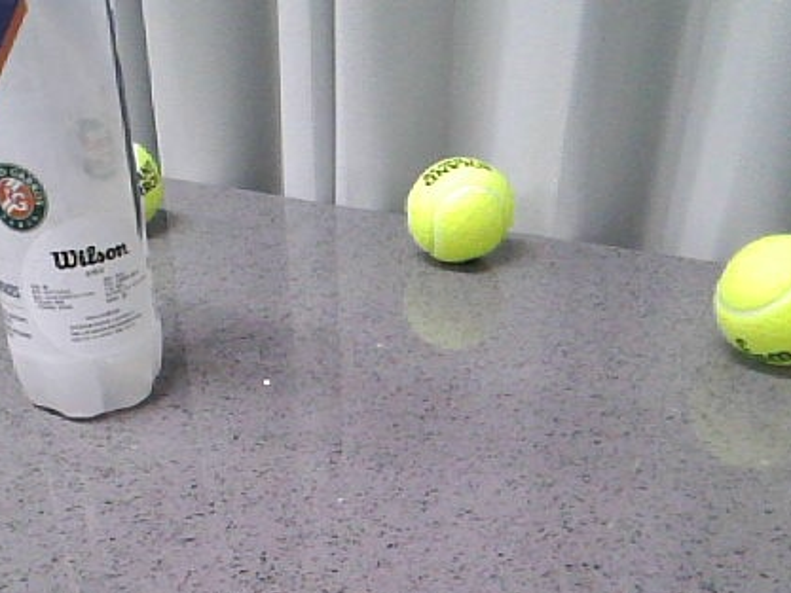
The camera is twenty-five centimetres above the countertop.
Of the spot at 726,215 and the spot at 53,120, the spot at 726,215 is lower.
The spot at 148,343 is four centimetres above the countertop.
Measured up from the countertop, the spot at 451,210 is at four centimetres.
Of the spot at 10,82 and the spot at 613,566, the spot at 10,82 is higher.
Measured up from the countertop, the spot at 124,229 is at ten centimetres.
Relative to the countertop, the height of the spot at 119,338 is five centimetres.
